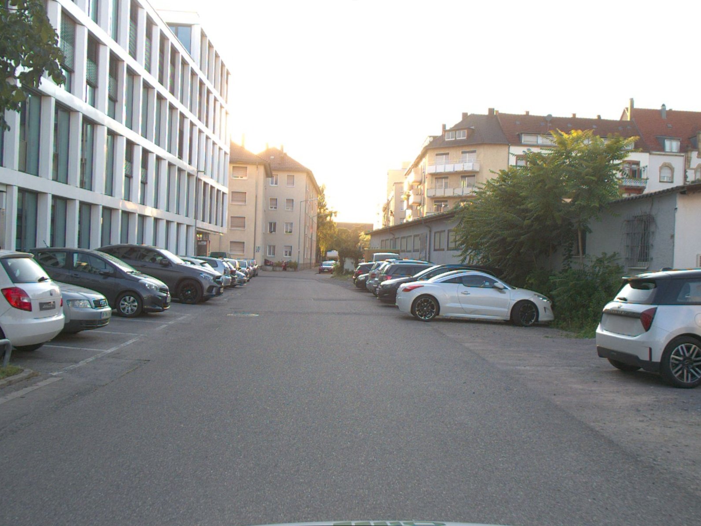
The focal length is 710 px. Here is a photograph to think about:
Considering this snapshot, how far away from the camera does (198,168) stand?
53.0 m

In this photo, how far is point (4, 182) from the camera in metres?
22.7

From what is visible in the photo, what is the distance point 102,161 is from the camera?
3162 centimetres

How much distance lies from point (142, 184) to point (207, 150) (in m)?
16.7

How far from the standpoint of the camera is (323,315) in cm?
1890

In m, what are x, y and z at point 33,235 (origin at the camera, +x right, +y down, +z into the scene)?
(-11.67, -0.98, 26.05)

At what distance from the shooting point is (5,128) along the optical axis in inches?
348

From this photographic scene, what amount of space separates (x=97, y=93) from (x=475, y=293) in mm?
20960

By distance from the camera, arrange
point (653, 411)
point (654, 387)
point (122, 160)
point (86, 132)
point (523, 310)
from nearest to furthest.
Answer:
1. point (653, 411)
2. point (654, 387)
3. point (523, 310)
4. point (86, 132)
5. point (122, 160)

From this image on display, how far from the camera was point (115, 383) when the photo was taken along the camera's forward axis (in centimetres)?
856

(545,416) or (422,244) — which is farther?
(422,244)

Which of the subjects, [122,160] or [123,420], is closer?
[123,420]

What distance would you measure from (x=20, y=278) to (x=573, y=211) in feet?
44.2

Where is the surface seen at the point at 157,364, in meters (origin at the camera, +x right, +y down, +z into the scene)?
(-2.73, 1.37, 10.04)

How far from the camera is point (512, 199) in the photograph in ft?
73.5

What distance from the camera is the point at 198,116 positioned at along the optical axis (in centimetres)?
5231

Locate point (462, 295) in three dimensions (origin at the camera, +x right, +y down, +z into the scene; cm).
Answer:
(293, 82, 1864)

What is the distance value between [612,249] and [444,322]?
16.9 ft

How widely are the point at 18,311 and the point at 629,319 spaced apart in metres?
8.20

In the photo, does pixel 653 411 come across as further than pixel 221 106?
No

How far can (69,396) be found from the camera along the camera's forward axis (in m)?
7.79

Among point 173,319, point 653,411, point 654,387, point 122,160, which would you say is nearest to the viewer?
point 653,411

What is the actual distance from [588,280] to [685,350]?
32.6ft
